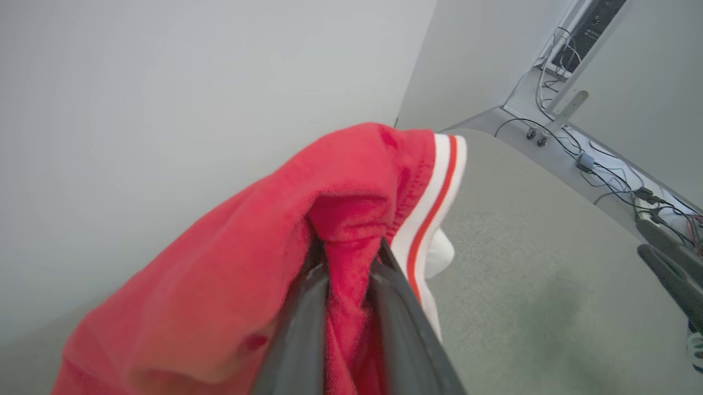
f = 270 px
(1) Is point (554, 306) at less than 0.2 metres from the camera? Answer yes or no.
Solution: no
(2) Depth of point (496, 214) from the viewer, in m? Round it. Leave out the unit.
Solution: 0.47
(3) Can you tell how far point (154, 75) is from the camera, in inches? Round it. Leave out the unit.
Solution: 10
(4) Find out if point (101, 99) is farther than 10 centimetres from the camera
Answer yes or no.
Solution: yes
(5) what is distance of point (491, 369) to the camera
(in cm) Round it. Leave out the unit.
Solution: 29
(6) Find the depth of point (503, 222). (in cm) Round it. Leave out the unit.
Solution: 46
